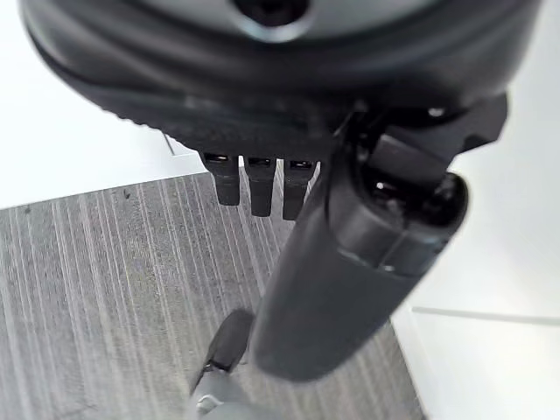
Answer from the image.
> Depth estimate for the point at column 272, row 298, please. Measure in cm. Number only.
10
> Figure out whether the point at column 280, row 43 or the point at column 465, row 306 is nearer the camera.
point at column 280, row 43
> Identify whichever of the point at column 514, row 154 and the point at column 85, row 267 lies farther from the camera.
point at column 85, row 267
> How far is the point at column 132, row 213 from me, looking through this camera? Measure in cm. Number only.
60
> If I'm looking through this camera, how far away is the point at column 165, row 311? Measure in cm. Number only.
57
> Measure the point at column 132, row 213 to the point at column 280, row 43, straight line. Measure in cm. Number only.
67
